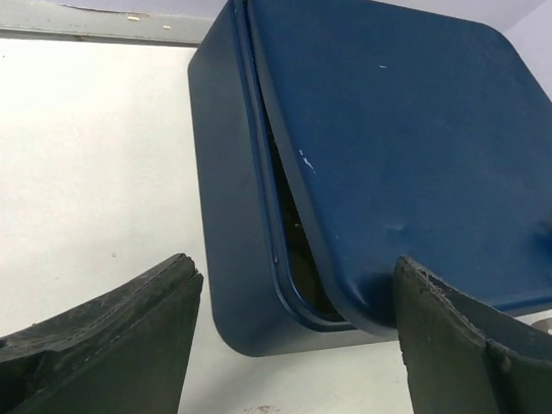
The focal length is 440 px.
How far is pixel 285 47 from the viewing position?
0.639ft

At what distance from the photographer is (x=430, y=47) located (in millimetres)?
234

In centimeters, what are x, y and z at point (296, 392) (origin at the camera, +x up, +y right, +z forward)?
(-8.8, 1.0, 20.9)

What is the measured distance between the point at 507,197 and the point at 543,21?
0.490m

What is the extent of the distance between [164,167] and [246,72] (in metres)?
0.062

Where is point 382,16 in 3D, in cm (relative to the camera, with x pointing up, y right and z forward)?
(10.2, 5.8, 23.3)

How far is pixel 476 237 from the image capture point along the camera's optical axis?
0.560 feet

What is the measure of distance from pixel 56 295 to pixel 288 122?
0.111m

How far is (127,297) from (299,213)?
73 mm

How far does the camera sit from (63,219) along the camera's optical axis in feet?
0.611

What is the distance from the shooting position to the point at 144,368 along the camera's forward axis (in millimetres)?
103

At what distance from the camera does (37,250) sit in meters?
0.176

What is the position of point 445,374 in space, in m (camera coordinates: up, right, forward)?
(-0.034, 0.035, 0.087)

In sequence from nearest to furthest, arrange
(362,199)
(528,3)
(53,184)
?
(362,199) < (53,184) < (528,3)

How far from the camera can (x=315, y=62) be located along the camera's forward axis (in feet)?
0.641

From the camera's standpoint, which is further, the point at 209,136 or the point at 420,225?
the point at 209,136

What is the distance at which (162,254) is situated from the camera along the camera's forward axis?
0.203 meters

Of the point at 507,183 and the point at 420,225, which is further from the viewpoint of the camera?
the point at 507,183

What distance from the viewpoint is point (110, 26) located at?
269mm

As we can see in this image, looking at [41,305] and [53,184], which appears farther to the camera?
[53,184]

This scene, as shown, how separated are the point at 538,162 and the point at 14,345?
230mm

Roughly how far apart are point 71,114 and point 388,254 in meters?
0.157

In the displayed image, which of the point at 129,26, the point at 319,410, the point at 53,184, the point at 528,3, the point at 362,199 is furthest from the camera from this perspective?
the point at 528,3
